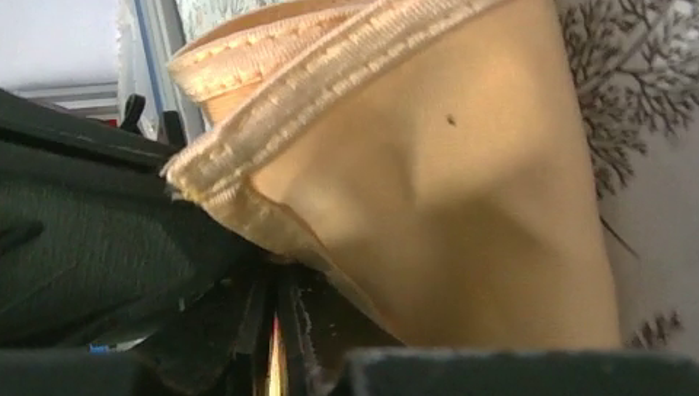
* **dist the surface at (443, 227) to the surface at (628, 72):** 3.3 cm
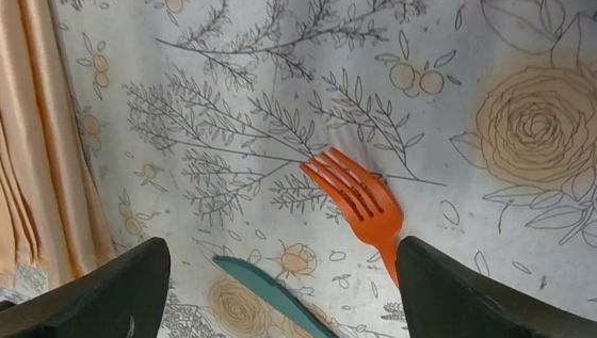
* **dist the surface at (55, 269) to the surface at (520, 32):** 28.3 cm
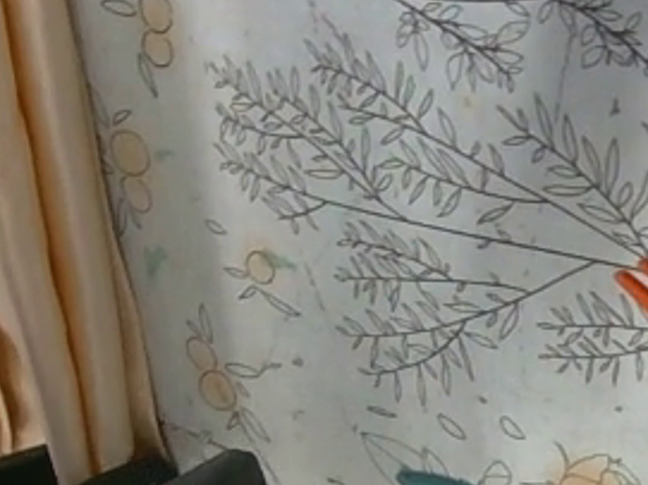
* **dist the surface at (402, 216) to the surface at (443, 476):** 6.0 cm
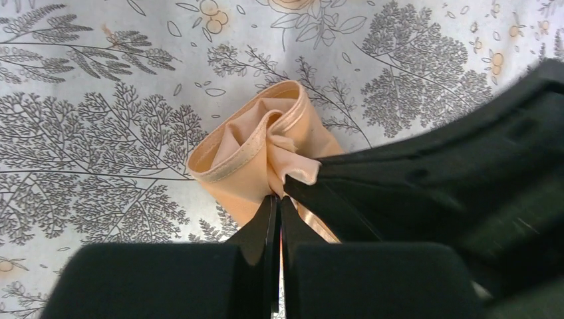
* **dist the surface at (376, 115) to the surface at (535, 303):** 14.2 cm
